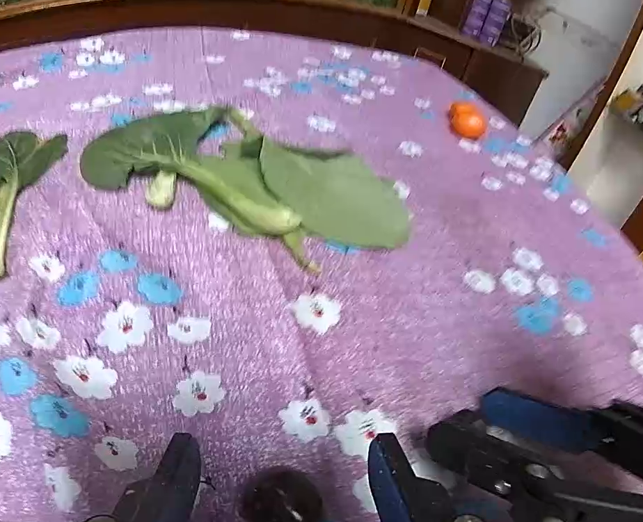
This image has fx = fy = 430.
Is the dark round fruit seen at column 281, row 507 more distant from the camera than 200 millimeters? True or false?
False.
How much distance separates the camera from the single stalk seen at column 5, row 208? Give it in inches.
7.9 inches.
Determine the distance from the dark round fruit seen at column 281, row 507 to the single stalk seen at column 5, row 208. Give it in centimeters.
22.3 centimeters.
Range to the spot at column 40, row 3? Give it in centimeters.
76.7 centimeters.
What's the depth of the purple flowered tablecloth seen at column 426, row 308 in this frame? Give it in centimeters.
22.7 centimeters.
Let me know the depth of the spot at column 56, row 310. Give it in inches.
6.6 inches.
